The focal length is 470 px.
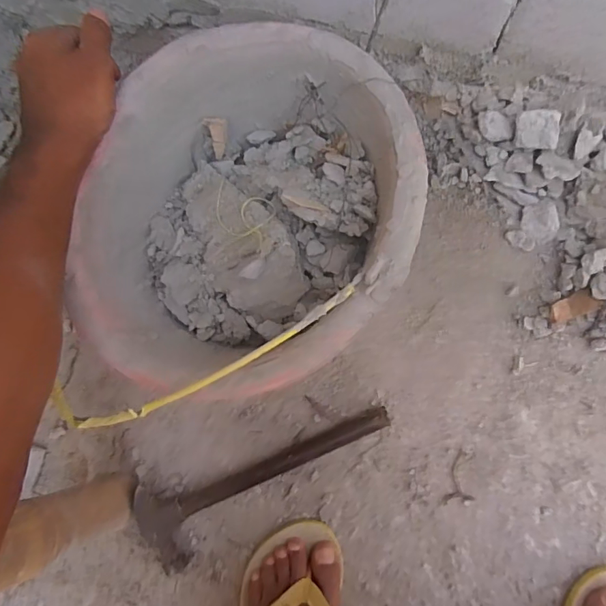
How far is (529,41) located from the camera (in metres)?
0.38

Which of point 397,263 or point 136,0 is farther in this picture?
point 136,0

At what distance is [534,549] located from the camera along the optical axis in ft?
1.59

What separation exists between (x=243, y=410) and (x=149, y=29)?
0.45 meters

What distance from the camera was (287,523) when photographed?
509 millimetres

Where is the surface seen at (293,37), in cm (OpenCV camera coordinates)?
(-0.7, -21.3, 37.8)

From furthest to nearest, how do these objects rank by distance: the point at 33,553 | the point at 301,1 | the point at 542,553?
the point at 542,553 → the point at 301,1 → the point at 33,553

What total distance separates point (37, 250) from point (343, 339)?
20.3 cm

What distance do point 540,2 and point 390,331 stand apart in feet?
1.06

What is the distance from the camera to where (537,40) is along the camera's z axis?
1.248 feet

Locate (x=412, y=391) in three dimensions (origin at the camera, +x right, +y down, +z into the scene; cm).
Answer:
(12.1, 9.7, 52.0)

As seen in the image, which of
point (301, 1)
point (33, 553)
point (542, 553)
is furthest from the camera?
point (542, 553)

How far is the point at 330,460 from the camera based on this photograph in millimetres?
514

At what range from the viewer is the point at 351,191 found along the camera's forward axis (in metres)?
0.40

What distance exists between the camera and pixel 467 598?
1.600ft

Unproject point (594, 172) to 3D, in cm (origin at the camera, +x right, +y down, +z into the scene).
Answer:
(17.5, -7.9, 28.4)

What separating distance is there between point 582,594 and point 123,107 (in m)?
0.61

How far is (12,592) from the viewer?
1.740ft

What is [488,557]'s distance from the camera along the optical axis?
49.2 centimetres

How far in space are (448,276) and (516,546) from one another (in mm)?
291

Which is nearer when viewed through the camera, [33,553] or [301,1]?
[33,553]

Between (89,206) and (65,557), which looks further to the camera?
(65,557)

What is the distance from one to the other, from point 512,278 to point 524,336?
0.217 feet
